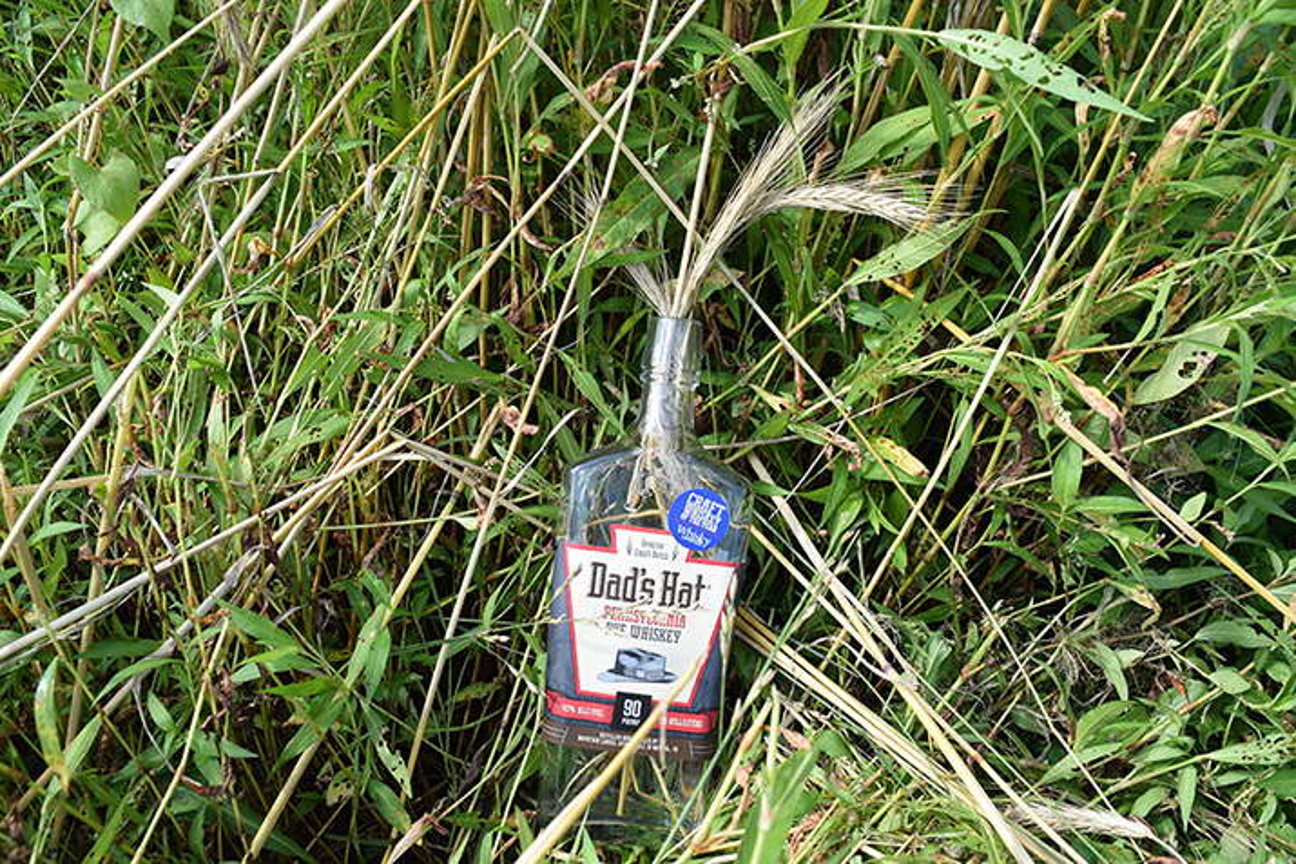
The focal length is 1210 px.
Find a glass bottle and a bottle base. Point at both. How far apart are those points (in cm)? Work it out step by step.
Glass bottle: pixel (642, 604), depth ≈ 62.7 cm
Bottle base: pixel (626, 797), depth ≈ 64.8 cm
Gap in the image plane ≈ 10.8 cm
Depth gap = 64.8 - 62.7 = 2.1 cm
Straight-line distance = sqrt(gap in the image plane^2 + depth gap^2) = sqrt(10.8^2 + 2.1^2) = 11.0 cm
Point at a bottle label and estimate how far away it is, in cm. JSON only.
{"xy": [637, 643], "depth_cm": 63.1}
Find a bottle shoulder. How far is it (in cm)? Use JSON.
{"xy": [673, 459], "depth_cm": 63.4}
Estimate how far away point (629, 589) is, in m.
0.626
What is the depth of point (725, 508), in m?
0.629
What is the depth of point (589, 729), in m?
0.630
